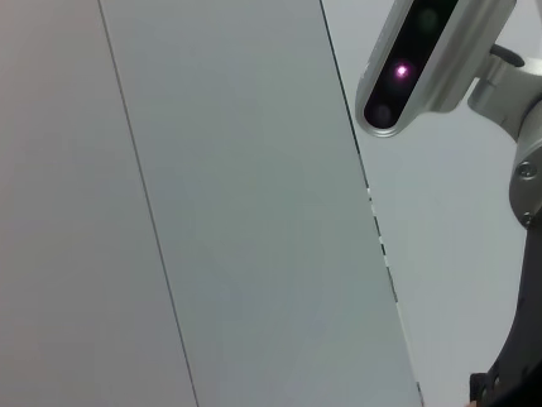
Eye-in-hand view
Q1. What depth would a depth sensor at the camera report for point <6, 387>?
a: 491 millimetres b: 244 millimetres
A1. a

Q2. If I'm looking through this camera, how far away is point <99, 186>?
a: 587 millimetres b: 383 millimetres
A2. a

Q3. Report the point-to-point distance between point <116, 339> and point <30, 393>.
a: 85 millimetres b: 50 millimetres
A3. a

